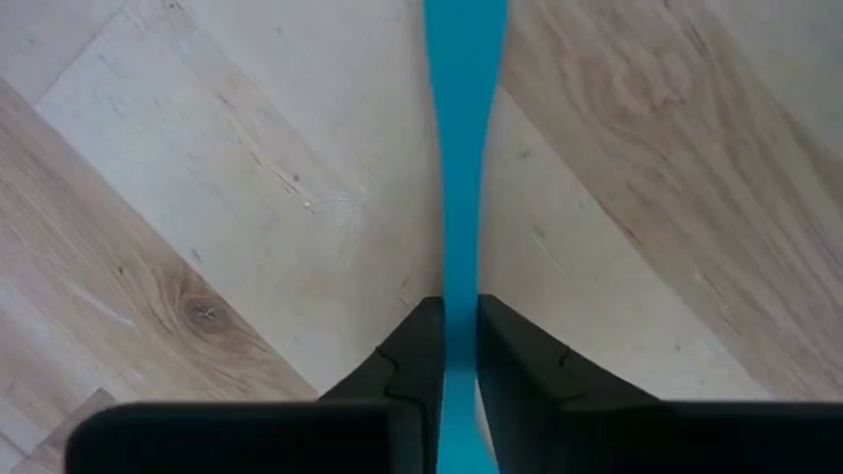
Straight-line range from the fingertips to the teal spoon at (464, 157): 4.0 centimetres.
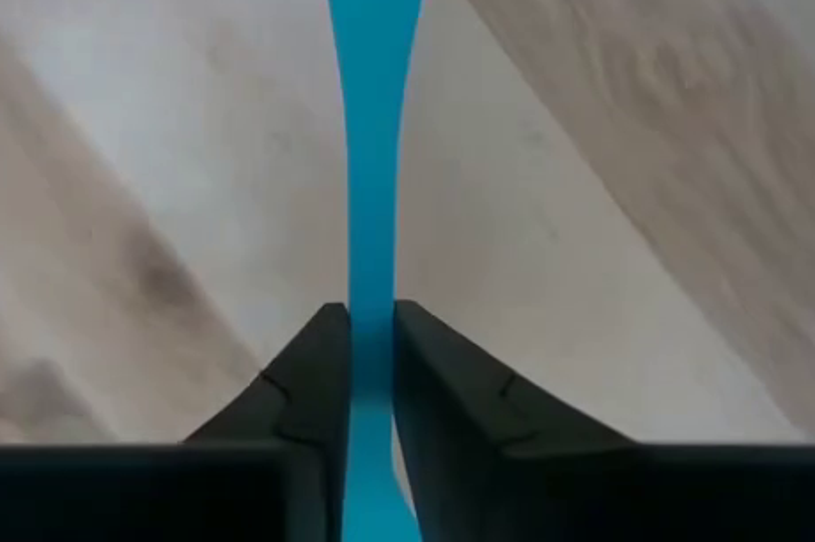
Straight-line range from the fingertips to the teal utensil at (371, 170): 3.0 centimetres.
